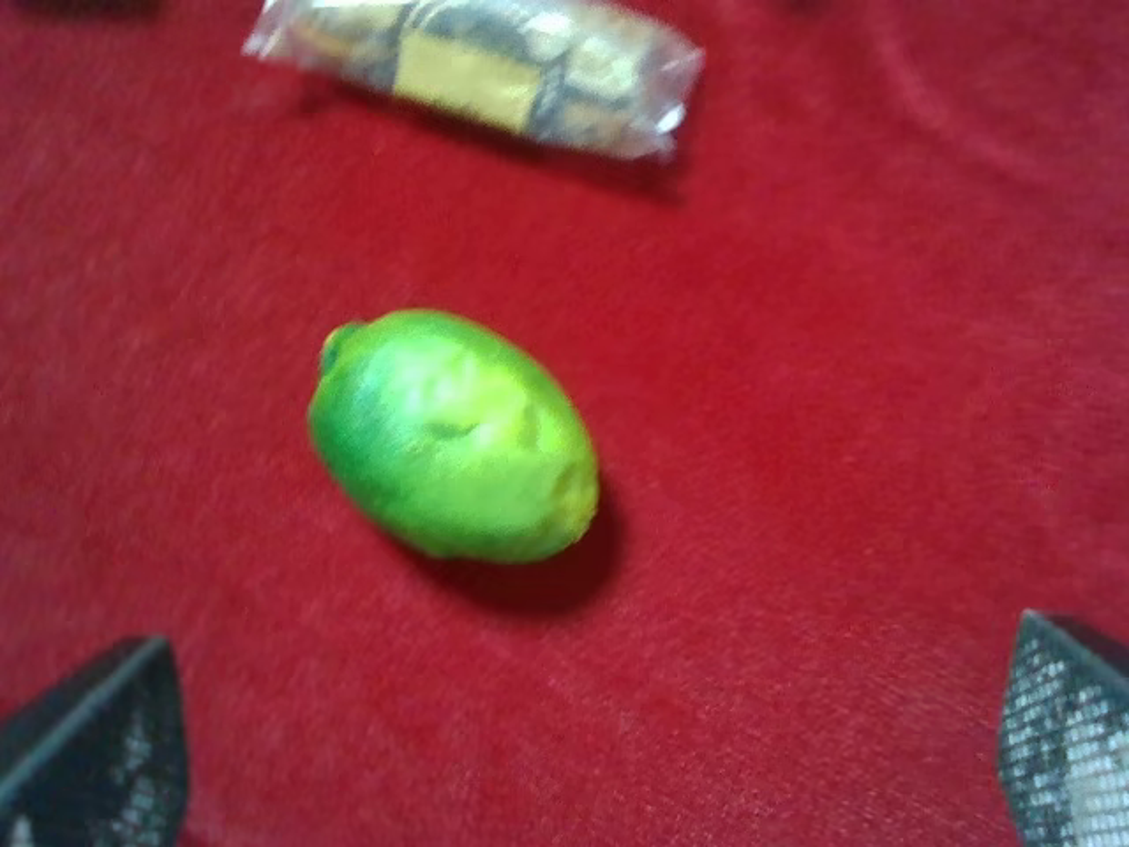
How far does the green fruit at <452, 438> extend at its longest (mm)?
I'd say 89 millimetres.
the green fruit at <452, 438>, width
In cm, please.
I'd say 6 centimetres.
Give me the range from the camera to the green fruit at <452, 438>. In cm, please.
Depth: 28 centimetres.
